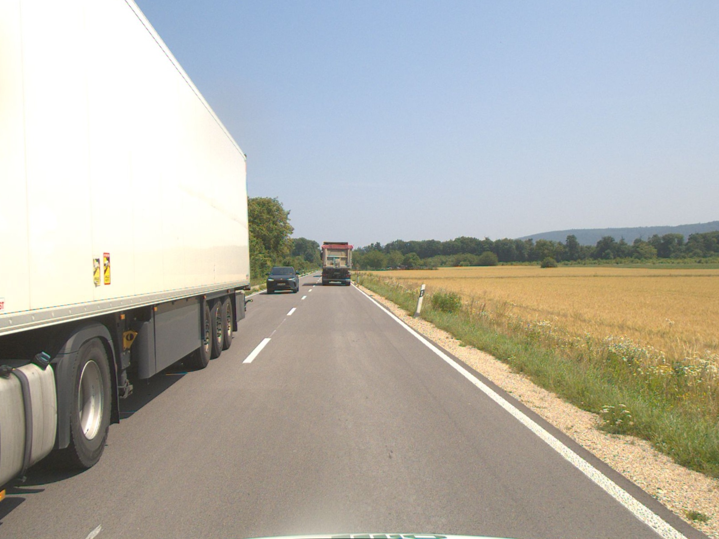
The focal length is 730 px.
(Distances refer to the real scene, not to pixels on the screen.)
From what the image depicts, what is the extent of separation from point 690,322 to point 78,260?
60.8ft

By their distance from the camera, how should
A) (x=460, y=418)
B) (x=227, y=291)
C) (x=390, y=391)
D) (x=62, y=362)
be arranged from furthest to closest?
1. (x=227, y=291)
2. (x=390, y=391)
3. (x=460, y=418)
4. (x=62, y=362)

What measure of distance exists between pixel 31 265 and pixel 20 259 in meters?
0.32

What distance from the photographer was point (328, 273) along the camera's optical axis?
62.1 meters

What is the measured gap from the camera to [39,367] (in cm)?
469

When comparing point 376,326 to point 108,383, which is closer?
point 108,383

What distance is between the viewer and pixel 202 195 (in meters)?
10.5

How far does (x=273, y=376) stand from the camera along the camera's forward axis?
10.5 meters

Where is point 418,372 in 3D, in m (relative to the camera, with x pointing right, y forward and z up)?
(0.88, 10.91, -1.47)

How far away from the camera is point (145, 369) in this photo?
7.23 metres

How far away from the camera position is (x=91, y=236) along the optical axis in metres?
5.46

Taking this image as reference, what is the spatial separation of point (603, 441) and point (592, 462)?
3.06 ft

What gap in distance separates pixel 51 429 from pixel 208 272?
6.27 m

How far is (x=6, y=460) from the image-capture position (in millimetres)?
4055

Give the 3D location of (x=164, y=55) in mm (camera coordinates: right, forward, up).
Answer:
(-2229, 8257, 2328)

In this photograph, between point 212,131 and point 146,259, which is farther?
point 212,131

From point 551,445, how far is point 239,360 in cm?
680

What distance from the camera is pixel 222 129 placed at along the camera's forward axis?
12865mm

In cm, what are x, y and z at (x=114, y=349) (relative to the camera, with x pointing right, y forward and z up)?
(-210, 619, -66)

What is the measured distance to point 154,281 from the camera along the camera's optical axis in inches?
290

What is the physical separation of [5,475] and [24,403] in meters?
0.51

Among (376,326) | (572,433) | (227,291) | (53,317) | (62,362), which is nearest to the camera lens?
(53,317)

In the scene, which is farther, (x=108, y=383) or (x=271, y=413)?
(x=271, y=413)
